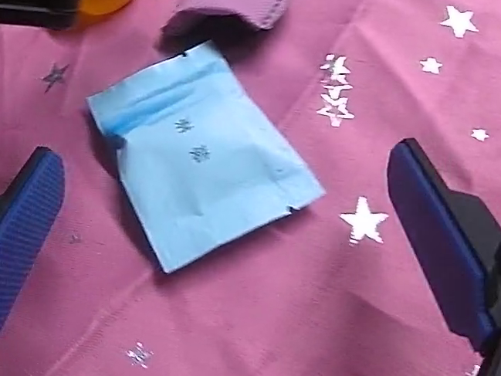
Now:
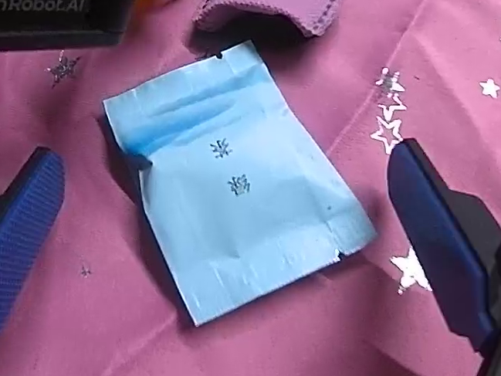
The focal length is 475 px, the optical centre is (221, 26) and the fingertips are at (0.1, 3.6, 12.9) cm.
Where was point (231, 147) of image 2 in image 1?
[192, 123]
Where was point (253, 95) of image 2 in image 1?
[212, 82]
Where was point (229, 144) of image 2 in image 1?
[190, 121]
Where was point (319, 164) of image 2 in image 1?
[270, 134]
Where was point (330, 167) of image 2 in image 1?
[280, 137]
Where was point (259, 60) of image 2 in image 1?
[219, 56]
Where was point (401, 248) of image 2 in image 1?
[350, 206]
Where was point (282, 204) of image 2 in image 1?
[237, 168]
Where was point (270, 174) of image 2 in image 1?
[226, 144]
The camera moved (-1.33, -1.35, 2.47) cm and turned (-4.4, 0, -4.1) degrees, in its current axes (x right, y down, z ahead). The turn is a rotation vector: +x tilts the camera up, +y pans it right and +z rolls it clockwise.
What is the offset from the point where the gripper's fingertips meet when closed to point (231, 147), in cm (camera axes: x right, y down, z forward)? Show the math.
Same point in image 1: (192, 123)
Lens distortion: small
Corrected for the turn = (192, 123) rotated by (4.4, 0, 4.1) degrees = (187, 83)
Disparity in y = 83 - 147 = -64 px
Pixels from centre = 83 - 26 = 57 px
Depth = (focal length * move down - pixels from centre * move ahead) / disparity = (475 * (-1.35) - 57 * 2.47) / (-64) = (-641.25 - 140.79) / (-64) = -782.04 / (-64) = 12.2 cm
Right of the camera = (x - centre x) * depth / focal length = (231 - 221) * 12.2 / 475 = 0.3 cm
Down from the camera = (y - centre y) * depth / focal length = (147 - 26) * 12.2 / 475 = 3.1 cm
Offset = (right, down, depth) - fingertips = (0.3, 3.1, 12.2) - (0.1, 3.6, 12.9) = (0.2, -0.5, -0.7) cm
Would the fingertips close on that exact spot? yes
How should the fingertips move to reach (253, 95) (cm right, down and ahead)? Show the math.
Same point in image 1: (212, 82)
Lens distortion: small
Corrected for the turn = (212, 82) rotated by (4.4, 0, 4.1) degrees = (209, 45)
Disparity in y = 45 - 95 = -50 px
Pixels from centre = 45 - 26 = 19 px
Depth = (focal length * move down - pixels from centre * move ahead) / disparity = (475 * (-1.35) - 19 * 2.47) / (-50) = (-641.25 - 46.93) / (-50) = -688.18 / (-50) = 13.8 cm
Right of the camera = (x - centre x) * depth / focal length = (253 - 221) * 13.8 / 475 = 0.9 cm
Down from the camera = (y - centre y) * depth / focal length = (95 - 26) * 13.8 / 475 = 2.0 cm
Offset = (right, down, depth) - fingertips = (0.9, 2.0, 13.8) - (0.1, 3.6, 12.9) = (0.8, -1.6, 0.9) cm
Would the fingertips close on that exact spot? maybe
